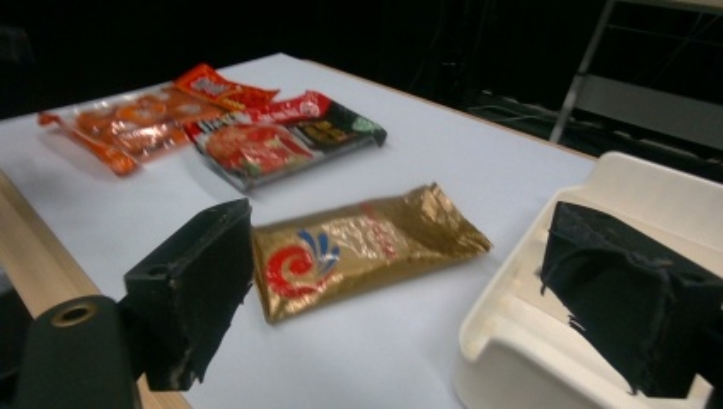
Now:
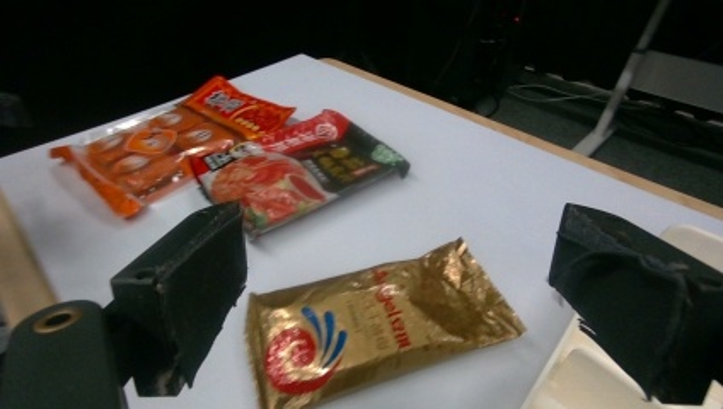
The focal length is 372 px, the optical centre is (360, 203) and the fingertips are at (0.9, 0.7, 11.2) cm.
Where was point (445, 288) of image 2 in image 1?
[424, 220]
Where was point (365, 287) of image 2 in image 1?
[353, 215]
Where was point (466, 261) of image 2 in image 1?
[440, 200]
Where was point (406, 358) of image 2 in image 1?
[392, 267]
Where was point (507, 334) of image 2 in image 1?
[477, 251]
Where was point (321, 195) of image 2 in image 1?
[308, 153]
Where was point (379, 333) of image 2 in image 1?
[368, 247]
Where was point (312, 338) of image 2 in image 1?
[308, 253]
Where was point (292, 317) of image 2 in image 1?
[289, 239]
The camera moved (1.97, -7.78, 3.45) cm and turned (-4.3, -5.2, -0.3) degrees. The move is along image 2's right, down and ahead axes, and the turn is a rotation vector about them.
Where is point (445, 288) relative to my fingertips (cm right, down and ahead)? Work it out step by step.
Same point in image 1: (424, 220)
Lens distortion: small
Without the rotation = (424, 220) rotated by (4.3, 5.2, 0.3) degrees = (459, 193)
Disparity in y = 193 - 288 = -95 px
Pixels from centre = 193 - 203 = -10 px
Depth = (focal length × move down - pixels from centre × move ahead) / disparity = (372 × (-7.78) - (-10) × 3.45) / (-95) = (-2894.16 - (-34.5)) / (-95) = -2859.66 / (-95) = 30.1 cm
Right of the camera = (x - centre x) × depth / focal length = (445 - 360) × 30.1 / 372 = 6.9 cm
Down from the camera = (y - centre y) × depth / focal length = (288 - 203) × 30.1 / 372 = 6.9 cm
From the fingertips = (right, down, depth) - fingertips = (6.9, 6.9, 30.1) - (0.9, 0.7, 11.2) = (6.0, 6.2, 18.9) cm
Would the fingertips close on that exact spot? no
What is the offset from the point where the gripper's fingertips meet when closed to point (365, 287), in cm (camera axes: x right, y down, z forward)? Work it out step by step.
Same point in image 1: (353, 215)
Lens distortion: small
Without the rotation = (353, 215) rotated by (4.3, 5.2, 0.3) degrees = (387, 187)
Disparity in y = 187 - 287 = -100 px
Pixels from centre = 187 - 203 = -16 px
Depth = (focal length × move down - pixels from centre × move ahead) / disparity = (372 × (-7.78) - (-16) × 3.45) / (-100) = (-2894.16 - (-55.2)) / (-100) = -2838.96 / (-100) = 28.4 cm
Right of the camera = (x - centre x) × depth / focal length = (365 - 360) × 28.4 / 372 = 0.4 cm
Down from the camera = (y - centre y) × depth / focal length = (287 - 203) × 28.4 / 372 = 6.4 cm
From the fingertips = (right, down, depth) - fingertips = (0.4, 6.4, 28.4) - (0.9, 0.7, 11.2) = (-0.5, 5.7, 17.2) cm
Would the fingertips close on that exact spot? no
